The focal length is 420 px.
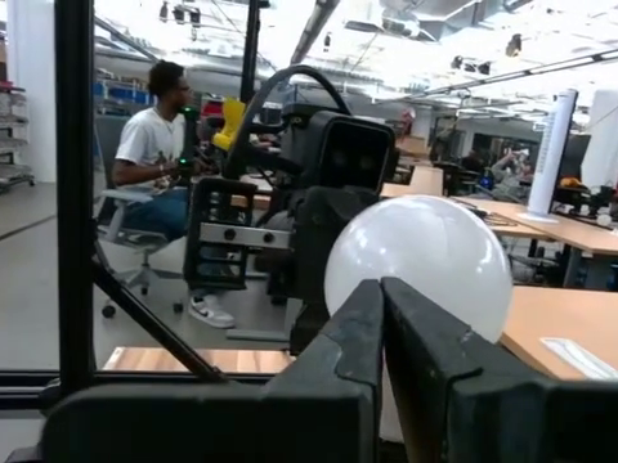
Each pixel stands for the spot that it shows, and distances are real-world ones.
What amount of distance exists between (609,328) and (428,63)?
446.4 centimetres

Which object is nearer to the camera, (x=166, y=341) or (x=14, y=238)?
(x=166, y=341)

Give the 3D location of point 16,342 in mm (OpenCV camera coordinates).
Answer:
(-1340, 512, 1985)

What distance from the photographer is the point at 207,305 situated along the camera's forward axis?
2446 mm

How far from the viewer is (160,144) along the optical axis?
210.8 cm

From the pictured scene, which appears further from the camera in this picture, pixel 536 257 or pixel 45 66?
pixel 45 66

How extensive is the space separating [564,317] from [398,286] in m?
1.11

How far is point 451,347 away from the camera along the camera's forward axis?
0.215 feet

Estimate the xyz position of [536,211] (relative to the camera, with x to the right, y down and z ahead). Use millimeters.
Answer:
(1532, -134, 2689)

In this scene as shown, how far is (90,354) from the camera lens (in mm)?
623

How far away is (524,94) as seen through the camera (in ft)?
15.61

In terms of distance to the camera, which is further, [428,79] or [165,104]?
[428,79]

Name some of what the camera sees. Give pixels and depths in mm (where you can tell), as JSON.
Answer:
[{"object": "white globe", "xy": [421, 263]}, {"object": "seated person", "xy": [157, 147], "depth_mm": 2107}]

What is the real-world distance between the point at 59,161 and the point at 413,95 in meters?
4.84

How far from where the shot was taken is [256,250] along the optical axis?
0.22 m

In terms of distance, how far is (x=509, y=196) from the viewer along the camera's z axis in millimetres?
3775

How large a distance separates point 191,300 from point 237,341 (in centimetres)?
50.0

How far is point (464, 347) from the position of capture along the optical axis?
0.07 m
